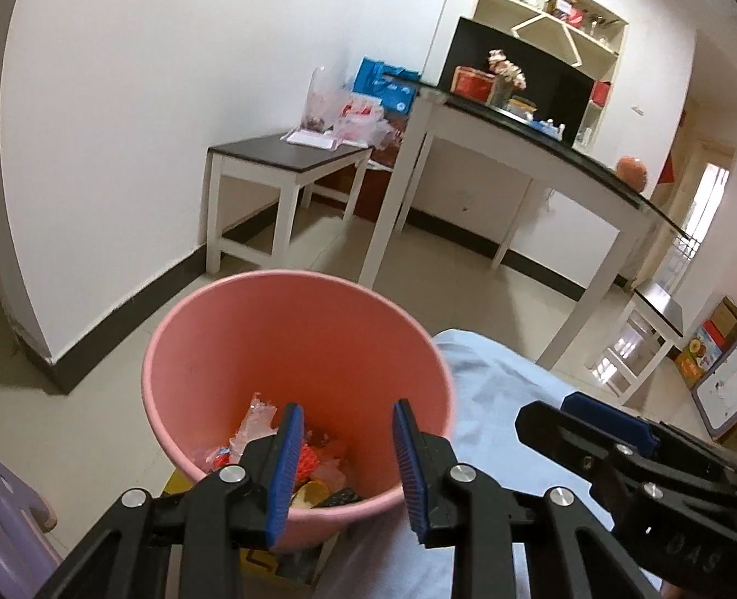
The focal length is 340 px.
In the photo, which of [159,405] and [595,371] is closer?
[159,405]

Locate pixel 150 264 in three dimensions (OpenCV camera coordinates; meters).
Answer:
(-0.608, -0.109, 0.802)

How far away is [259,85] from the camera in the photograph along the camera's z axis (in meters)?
0.94

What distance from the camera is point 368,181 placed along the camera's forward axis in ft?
5.75

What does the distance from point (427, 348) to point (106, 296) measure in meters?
0.80

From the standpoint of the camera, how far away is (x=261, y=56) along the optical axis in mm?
852

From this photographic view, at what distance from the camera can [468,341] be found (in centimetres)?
33.2

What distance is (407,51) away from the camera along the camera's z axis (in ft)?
4.81

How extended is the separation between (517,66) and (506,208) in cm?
85.1

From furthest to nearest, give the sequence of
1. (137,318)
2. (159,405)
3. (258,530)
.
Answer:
(137,318)
(159,405)
(258,530)

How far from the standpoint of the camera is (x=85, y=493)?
0.41 metres

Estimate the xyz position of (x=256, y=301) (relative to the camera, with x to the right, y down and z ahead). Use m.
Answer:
(-0.101, 0.001, 0.296)

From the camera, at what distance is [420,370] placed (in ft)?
0.90

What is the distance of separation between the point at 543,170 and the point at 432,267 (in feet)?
3.26

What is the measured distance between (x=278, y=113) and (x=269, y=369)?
119.6cm

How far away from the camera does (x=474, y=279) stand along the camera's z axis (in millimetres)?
1671

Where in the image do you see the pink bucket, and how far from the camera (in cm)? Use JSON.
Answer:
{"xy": [292, 313], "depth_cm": 31.3}

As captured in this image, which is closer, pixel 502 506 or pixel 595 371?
pixel 502 506
